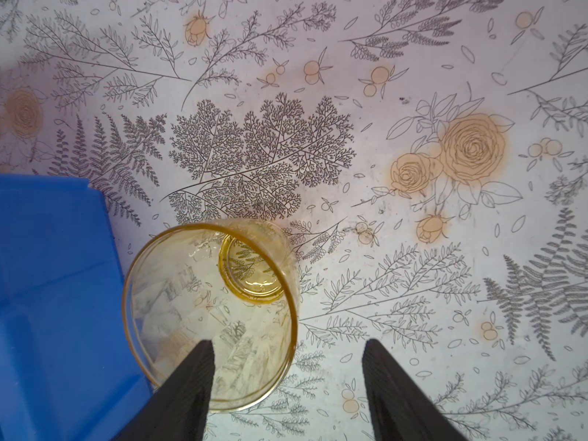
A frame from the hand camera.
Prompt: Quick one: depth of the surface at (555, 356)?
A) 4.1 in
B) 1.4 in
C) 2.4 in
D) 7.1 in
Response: D

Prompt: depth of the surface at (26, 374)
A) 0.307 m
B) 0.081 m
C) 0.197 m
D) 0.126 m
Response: D

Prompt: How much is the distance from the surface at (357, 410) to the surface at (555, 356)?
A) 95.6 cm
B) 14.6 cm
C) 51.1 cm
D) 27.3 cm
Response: B

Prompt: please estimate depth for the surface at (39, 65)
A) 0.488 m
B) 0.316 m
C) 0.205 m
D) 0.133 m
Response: C

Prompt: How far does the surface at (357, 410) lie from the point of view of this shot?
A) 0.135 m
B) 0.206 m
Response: B

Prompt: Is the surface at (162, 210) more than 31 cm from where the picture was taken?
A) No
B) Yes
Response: A

